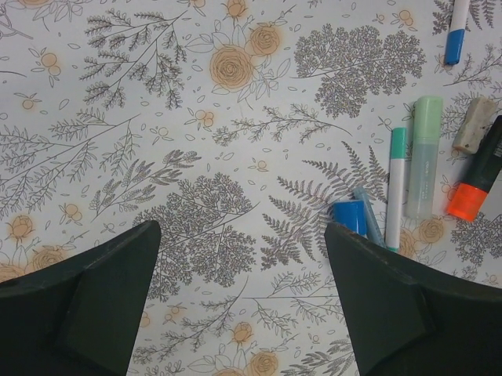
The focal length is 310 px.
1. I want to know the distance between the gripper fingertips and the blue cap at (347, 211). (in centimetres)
About 15.6 cm straight-line.
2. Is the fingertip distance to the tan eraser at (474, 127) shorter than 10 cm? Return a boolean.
false
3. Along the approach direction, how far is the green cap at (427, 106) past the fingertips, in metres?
It's 0.162 m.
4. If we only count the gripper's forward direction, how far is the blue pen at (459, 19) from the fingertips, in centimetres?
About 23.4 cm.
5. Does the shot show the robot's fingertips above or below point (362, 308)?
The robot's fingertips appear above point (362, 308) in the shot.
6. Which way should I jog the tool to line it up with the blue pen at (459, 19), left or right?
My answer: right.
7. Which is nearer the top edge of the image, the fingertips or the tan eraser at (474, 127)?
The tan eraser at (474, 127) is nearer the top of the image than the fingertips.
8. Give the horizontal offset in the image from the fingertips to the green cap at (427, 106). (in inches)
Maybe 6.7 in right.
